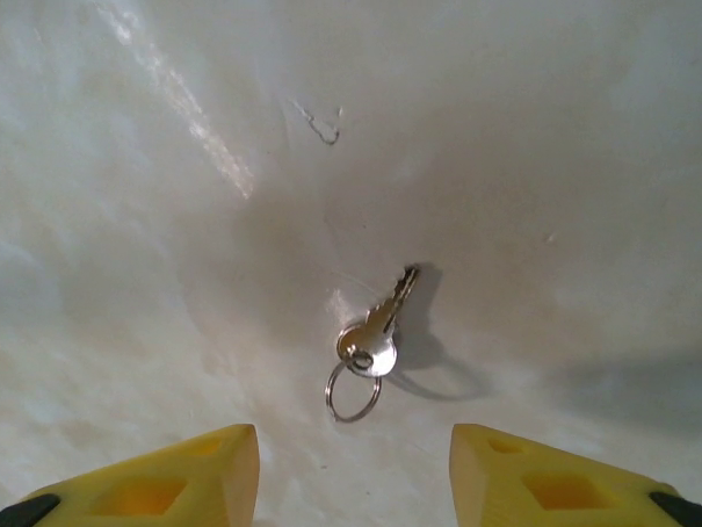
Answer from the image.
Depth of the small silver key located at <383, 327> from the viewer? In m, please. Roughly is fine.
Around 0.10 metres.
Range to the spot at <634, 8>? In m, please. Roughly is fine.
It's 0.07 metres away.
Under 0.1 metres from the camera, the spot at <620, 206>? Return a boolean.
True
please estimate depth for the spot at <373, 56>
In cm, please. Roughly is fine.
8 centimetres from the camera.
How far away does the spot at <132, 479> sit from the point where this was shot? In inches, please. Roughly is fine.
3 inches.
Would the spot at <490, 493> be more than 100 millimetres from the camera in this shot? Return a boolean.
False
